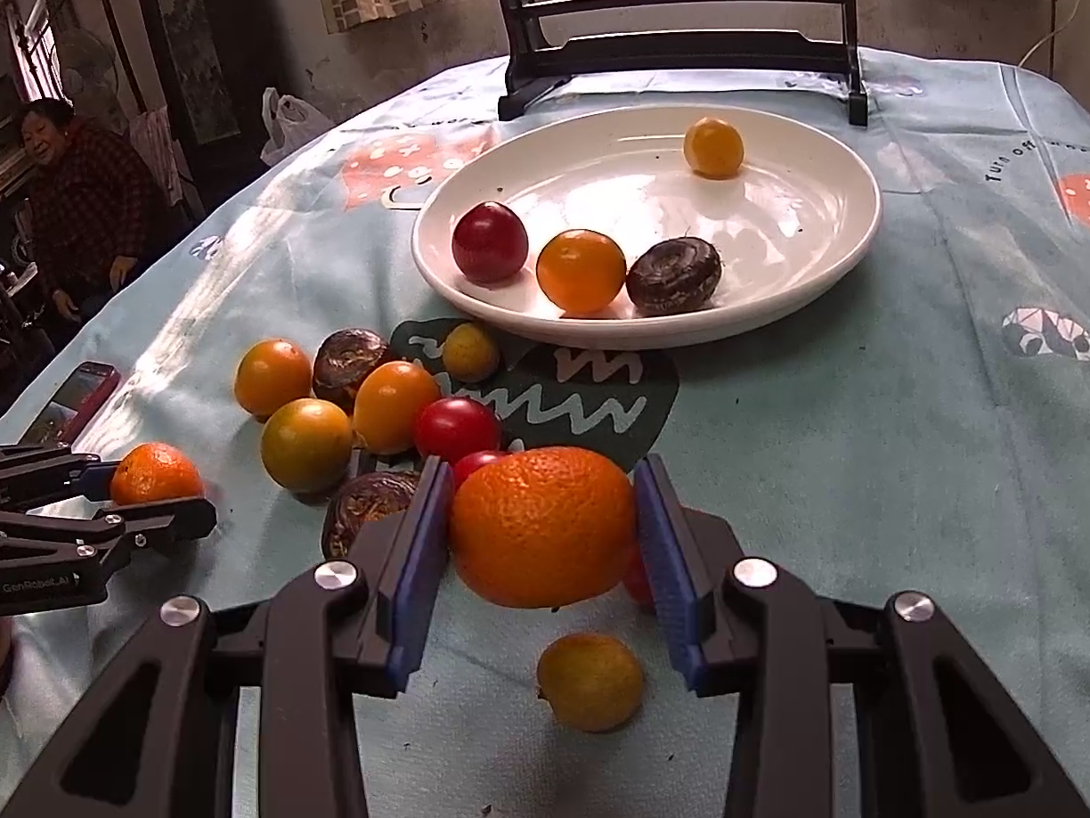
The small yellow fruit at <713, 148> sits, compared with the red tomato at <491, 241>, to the right in the photo.
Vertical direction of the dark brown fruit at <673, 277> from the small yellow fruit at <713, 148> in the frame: down
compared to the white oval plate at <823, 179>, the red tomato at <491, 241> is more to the left in this shot.
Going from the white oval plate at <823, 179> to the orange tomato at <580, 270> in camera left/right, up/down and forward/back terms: 15.1 cm to the left, 6.5 cm down and 5.8 cm back.
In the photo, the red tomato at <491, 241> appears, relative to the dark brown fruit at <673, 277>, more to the left.
